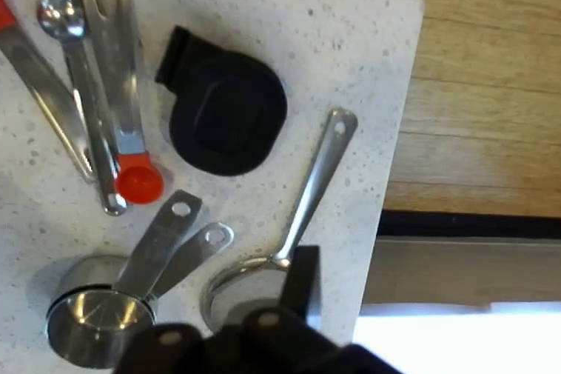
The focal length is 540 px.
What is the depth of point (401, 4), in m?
0.279
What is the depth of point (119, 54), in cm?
25.5
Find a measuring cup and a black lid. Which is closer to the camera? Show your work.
Measuring cup: at (98, 327), depth ≈ 30.2 cm
Black lid: at (228, 113), depth ≈ 27.3 cm
Compare the depths: 27.3 < 30.2
Answer: black lid
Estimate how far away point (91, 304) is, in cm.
29.4
